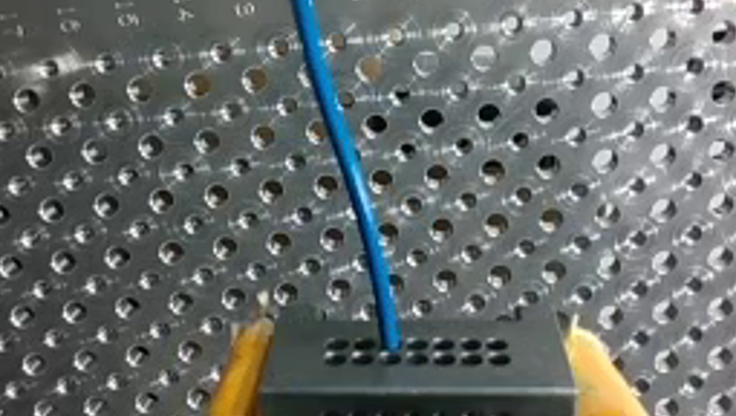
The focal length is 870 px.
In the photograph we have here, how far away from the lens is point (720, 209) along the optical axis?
12.22 inches

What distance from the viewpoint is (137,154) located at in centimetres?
31.4

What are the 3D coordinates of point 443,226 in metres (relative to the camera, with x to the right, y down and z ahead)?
(0.028, 0.007, 0.320)

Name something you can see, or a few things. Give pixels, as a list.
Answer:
- grey connector (419, 368)
- blue cable (347, 134)

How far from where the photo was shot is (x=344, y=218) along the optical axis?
1.037 feet

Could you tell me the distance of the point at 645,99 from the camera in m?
0.299

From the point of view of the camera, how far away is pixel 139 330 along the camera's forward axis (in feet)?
1.093

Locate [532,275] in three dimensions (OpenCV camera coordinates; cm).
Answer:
(6.1, 2.5, 31.8)

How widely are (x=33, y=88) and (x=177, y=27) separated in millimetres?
56

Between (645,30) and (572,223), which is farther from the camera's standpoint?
(572,223)

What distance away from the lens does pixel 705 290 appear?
316 mm

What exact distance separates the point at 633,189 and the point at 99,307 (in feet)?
0.665

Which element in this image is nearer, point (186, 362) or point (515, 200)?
point (515, 200)

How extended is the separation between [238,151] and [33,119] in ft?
0.236

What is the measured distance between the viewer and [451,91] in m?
0.303

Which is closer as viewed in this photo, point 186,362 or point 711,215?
point 711,215

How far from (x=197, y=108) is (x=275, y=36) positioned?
38mm

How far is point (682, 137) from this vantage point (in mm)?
301
